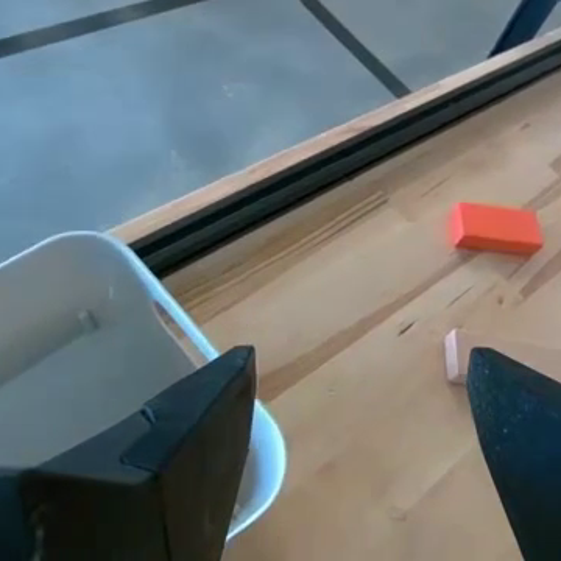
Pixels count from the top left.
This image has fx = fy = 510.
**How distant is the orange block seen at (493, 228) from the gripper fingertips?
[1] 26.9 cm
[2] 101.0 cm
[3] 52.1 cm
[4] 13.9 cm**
1

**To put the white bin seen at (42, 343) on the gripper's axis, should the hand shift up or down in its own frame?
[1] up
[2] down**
2

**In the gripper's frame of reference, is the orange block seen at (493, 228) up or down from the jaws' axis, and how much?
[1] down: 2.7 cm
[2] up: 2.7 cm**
1

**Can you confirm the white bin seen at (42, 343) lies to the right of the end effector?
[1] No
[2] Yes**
1

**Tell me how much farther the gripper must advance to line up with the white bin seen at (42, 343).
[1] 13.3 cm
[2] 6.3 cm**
1

